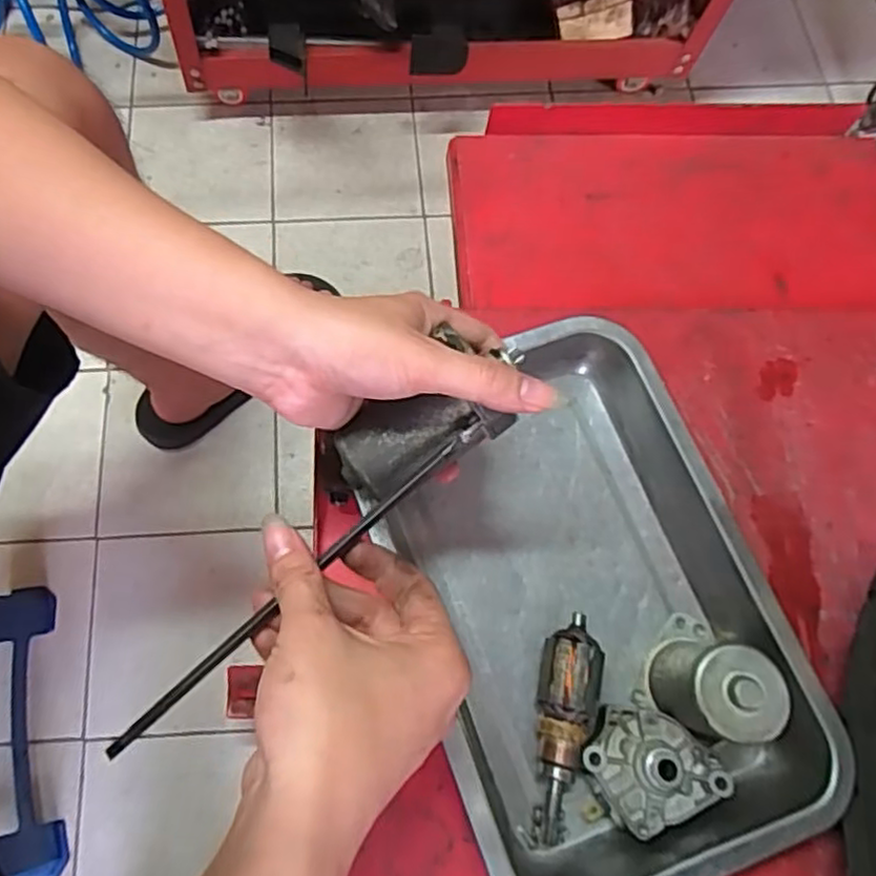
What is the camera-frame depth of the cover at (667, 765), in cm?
41.5
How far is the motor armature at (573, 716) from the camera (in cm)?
41.5
